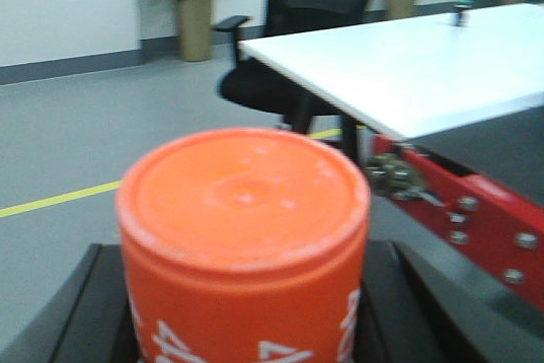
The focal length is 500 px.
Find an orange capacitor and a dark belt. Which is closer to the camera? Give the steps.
Orange capacitor: pixel (241, 206), depth ≈ 10.1 cm
Dark belt: pixel (513, 150), depth ≈ 76.2 cm
Depths: 10.1 < 76.2
Closer: orange capacitor
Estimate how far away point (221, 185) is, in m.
0.09
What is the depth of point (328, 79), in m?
1.12
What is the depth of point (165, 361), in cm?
10.5
